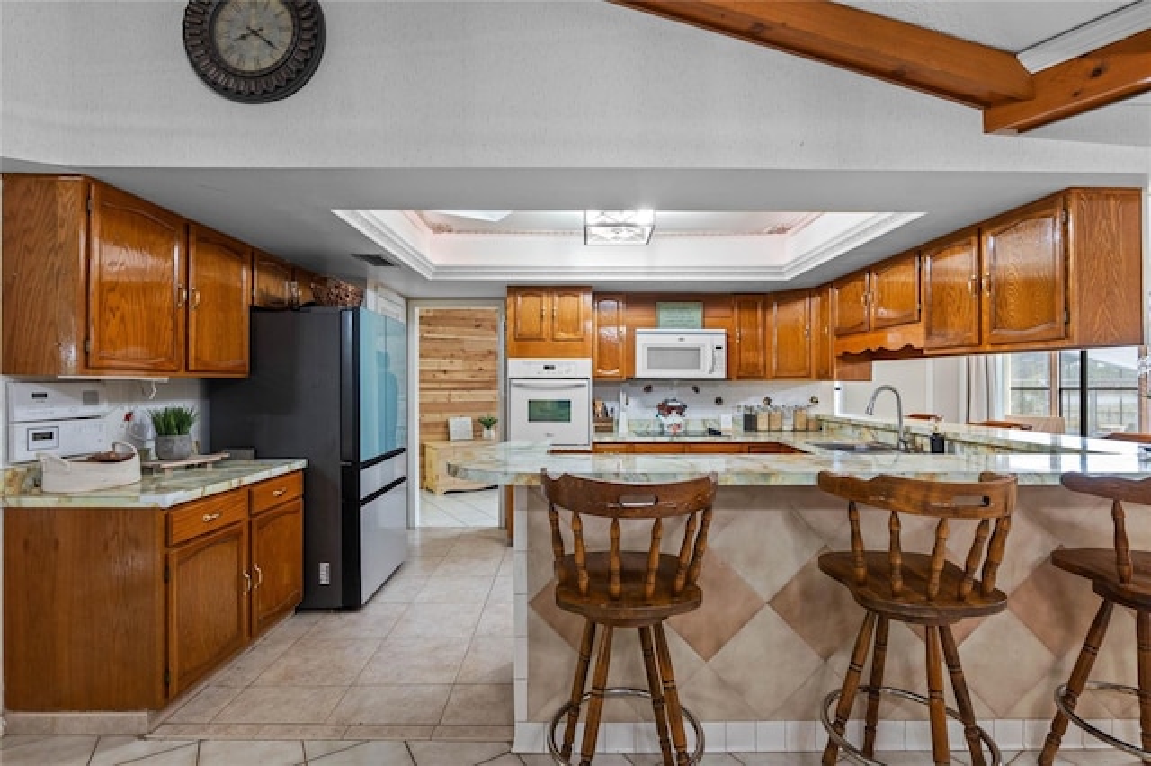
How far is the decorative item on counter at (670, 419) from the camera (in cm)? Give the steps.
Opposite edges: (671, 398), (671, 435)
Real size ~ 32.0 cm
Apparent size = 435 - 398 = 37 px
Focal length ~ 600 px
Depth = focal length * real size / apparent size = 600 * 32.0 / 37 = 518.9 cm
